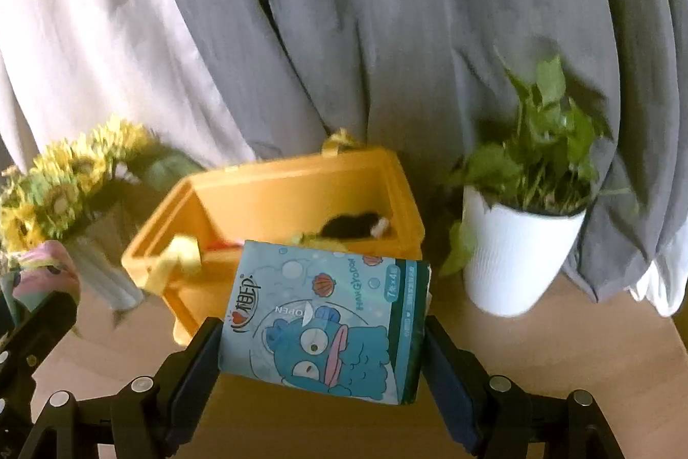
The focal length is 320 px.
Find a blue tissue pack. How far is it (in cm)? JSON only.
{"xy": [326, 323], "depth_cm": 9.9}
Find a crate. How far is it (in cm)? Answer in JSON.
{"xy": [264, 201], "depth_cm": 41.7}
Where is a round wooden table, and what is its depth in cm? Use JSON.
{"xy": [571, 369], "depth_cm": 23.9}
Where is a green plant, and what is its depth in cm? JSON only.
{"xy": [520, 242], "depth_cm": 24.1}
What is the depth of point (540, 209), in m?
0.23
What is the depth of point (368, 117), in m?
0.38
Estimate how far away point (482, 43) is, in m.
0.29
